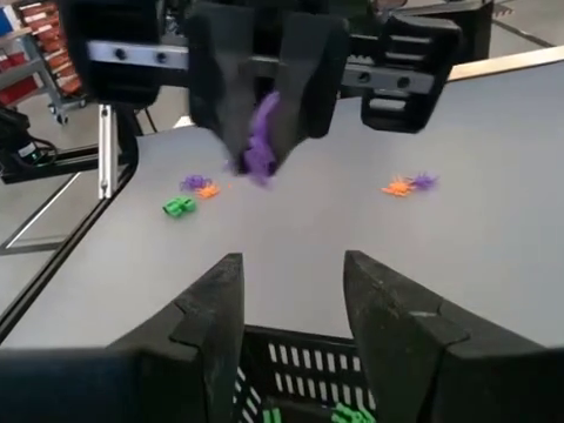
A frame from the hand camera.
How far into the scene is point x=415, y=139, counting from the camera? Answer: Its depth is about 47.4 cm.
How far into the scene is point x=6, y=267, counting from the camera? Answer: Its depth is about 190.7 cm.
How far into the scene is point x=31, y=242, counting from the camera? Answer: Its depth is about 206.4 cm.
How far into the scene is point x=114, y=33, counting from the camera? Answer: Its depth is about 17.6 cm.
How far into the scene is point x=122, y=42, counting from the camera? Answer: Its depth is about 17.9 cm.
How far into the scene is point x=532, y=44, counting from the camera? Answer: Its depth is about 280.6 cm.
